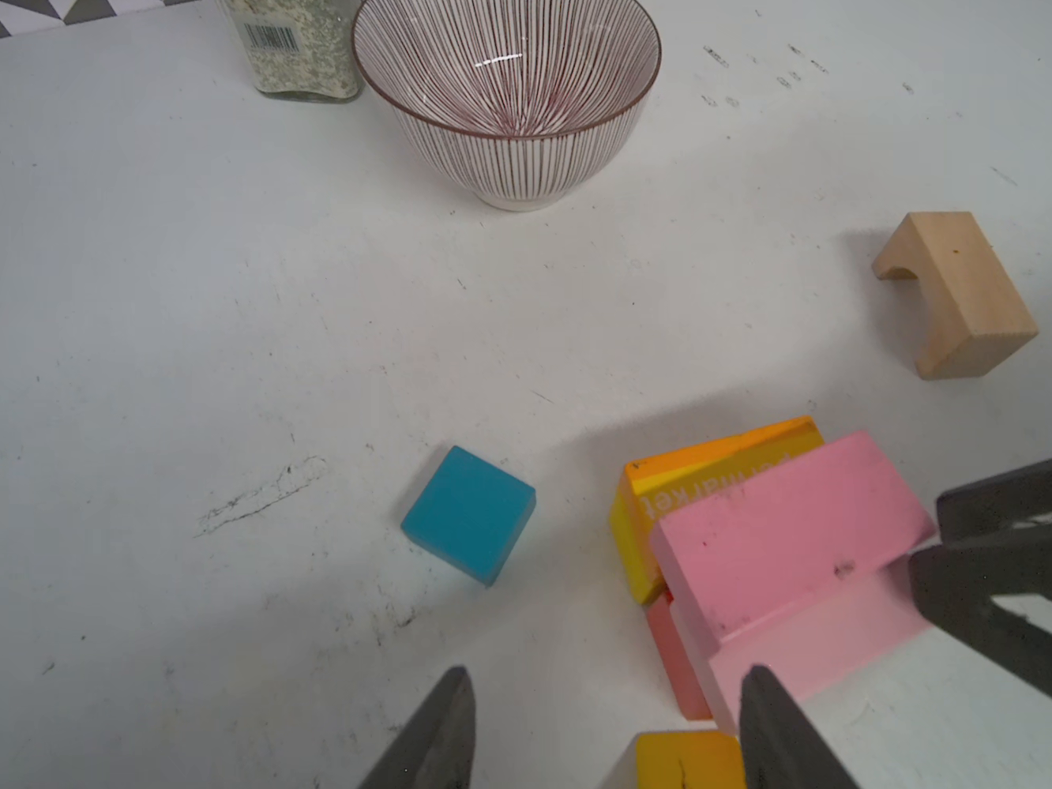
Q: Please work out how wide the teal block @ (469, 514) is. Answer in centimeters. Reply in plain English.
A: The real-world width of the teal block @ (469, 514) is close to 3.2 cm.
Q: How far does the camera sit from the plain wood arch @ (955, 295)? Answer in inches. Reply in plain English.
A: In camera coordinates, the plain wood arch @ (955, 295) has a depth of 7.9 in.
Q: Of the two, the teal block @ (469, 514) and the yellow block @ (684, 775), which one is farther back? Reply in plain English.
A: When the teal block @ (469, 514) and the yellow block @ (684, 775) are compared by camera distance, the farther is the teal block.
